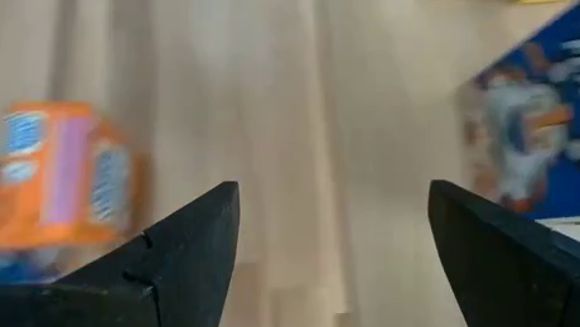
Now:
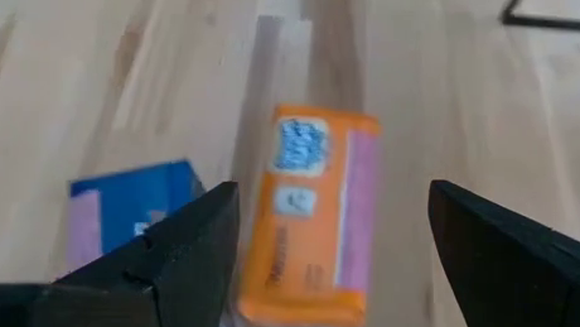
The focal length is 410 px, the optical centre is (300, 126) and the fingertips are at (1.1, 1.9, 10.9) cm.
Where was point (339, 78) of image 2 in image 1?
[137, 45]
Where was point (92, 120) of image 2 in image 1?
out of view
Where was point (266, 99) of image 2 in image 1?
[71, 71]
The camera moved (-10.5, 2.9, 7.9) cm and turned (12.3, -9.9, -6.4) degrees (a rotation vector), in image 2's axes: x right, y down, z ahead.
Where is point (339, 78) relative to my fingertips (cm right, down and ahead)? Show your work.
Match in image 1: (137, 45)
Lens distortion: small
Corrected for the turn = (137, 45) rotated by (-12.3, 9.9, 6.4) degrees = (222, 123)
Parallax in x = 222 - 339 = -117 px
Pixels from centre = 222 - 300 = -78 px
Depth = (focal length * move right - pixels from centre * move ahead) / parallax = (410 * (-10.5) - (-78) * 7.9) / (-117) = (-4305 - (-616.2)) / (-117) = -3688.8 / (-117) = 31.5 cm
Right of the camera = (x - centre x) * depth / focal length = (339 - 300) * 31.5 / 410 = 3.0 cm
Down from the camera = (y - centre y) * depth / focal length = (78 - 126) * 31.5 / 410 = -3.7 cm
Offset = (right, down, depth) - fingertips = (3.0, -3.7, 31.5) - (1.1, 1.9, 10.9) = (1.9, -5.6, 20.6) cm
Between the fingers? no
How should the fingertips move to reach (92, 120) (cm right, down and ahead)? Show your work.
Match in image 1: out of view, so can't triangulate
Estimated depth: about 28.6 cm
Right of the camera = (x - centre x) * depth / focal length = (92 - 300) * 28.6 / 410 = -14.5 cm
Down from the camera = (y - centre y) * depth / focal length = (120 - 126) * 28.6 / 410 = -0.4 cm
Offset = (right, down, depth) - fingertips = (-14.5, -0.4, 28.6) - (1.1, 1.9, 10.9) = (-15.6, -2.3, 17.7) cm
Between the fingers? no
